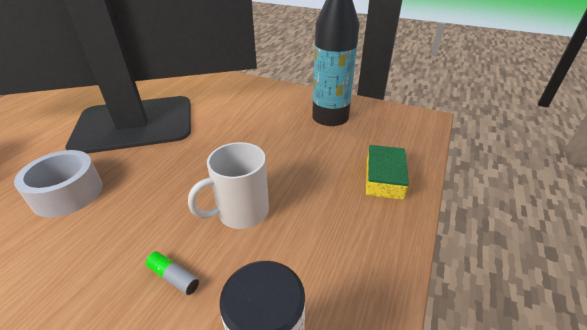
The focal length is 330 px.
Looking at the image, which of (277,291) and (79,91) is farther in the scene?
(79,91)

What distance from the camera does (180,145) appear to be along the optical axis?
61.5 cm

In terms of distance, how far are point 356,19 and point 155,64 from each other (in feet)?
1.20

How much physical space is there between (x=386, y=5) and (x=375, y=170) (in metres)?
1.35

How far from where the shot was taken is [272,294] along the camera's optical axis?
25.4cm

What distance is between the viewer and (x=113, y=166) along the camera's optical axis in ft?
1.86

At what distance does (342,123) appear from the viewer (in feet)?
2.18

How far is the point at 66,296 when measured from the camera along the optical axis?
0.38 m

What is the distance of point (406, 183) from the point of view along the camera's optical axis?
1.575 ft

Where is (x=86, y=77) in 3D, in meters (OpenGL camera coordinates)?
(-0.369, 0.157, -0.591)

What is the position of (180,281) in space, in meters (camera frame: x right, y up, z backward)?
(-0.127, -0.132, -0.376)

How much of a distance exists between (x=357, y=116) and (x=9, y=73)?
2.060 feet

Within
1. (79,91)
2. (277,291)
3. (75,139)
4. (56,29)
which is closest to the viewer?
(277,291)

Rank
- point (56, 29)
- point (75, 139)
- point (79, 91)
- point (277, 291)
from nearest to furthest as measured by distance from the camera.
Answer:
point (277, 291), point (56, 29), point (75, 139), point (79, 91)

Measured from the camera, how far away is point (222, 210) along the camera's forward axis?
446 millimetres

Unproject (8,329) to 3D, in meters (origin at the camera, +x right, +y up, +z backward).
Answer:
(-0.305, -0.176, -0.355)

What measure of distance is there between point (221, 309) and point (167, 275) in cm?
16.6

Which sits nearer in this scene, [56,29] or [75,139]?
[56,29]

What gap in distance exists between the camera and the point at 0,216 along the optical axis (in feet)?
1.58

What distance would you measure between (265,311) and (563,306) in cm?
153.7

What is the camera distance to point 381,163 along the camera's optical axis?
0.52 meters

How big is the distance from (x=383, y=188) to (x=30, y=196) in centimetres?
49.3

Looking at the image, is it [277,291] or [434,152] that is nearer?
[277,291]
